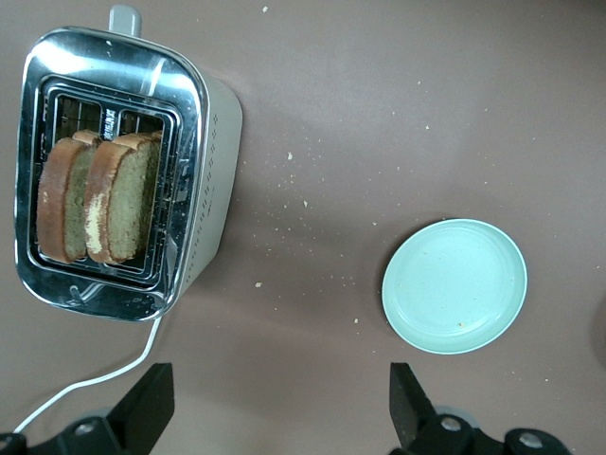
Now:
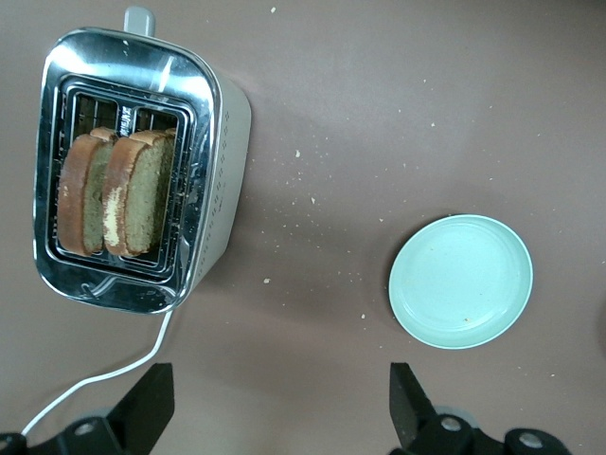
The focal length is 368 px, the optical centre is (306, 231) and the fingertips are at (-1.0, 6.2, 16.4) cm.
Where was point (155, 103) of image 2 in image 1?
[140, 106]
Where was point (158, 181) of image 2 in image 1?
[144, 186]
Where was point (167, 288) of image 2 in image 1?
[153, 295]
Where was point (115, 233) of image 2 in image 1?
[98, 241]
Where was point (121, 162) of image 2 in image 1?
[103, 168]
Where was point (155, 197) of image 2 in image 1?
[141, 202]
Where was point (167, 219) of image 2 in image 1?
[153, 225]
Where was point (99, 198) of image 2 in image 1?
[82, 204]
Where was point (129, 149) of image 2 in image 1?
[111, 154]
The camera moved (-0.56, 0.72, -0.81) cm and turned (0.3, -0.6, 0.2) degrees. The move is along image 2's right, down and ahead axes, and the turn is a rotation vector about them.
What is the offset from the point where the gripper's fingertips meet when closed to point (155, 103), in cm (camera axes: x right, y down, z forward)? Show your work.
Match in image 1: (140, 106)
Lens distortion: small
With the camera's turn undone = (140, 106) rotated by (-0.3, 0.6, -0.2) degrees = (144, 109)
Disparity in x = 144 - 155 = -11 px
Pixels from centre = 144 - 306 = -162 px
Depth = (focal length · move right - pixels from centre · move ahead) / disparity = (368 · (-0.56) - (-162) · (-0.81)) / (-11) = (-206.08 - 131.22) / (-11) = -337.3 / (-11) = 30.7 cm
Right of the camera = (x - centre x) · depth / focal length = (155 - 306) · 30.7 / 368 = -12.6 cm
Down from the camera = (y - centre y) · depth / focal length = (103 - 231) · 30.7 / 368 = -10.7 cm
Offset = (right, down, depth) - fingertips = (-12.6, -10.7, 30.7) - (-1.0, 6.2, 16.4) = (-11.6, -16.9, 14.3) cm
Between the fingers? no
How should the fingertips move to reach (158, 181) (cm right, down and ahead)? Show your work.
Match in image 1: (144, 186)
Lens distortion: small
With the camera's turn undone = (144, 186) rotated by (-0.3, 0.6, -0.2) degrees = (149, 189)
Disparity in x = 149 - 158 = -9 px, too small to triangulate
Depth by eye ≈ 32.8 cm
Right of the camera = (x - centre x) · depth / focal length = (158 - 306) · 32.8 / 368 = -13.2 cm
Down from the camera = (y - centre y) · depth / focal length = (181 - 231) · 32.8 / 368 = -4.5 cm
Offset = (right, down, depth) - fingertips = (-13.2, -4.5, 32.8) - (-1.0, 6.2, 16.4) = (-12.2, -10.7, 16.4) cm
Between the fingers? no
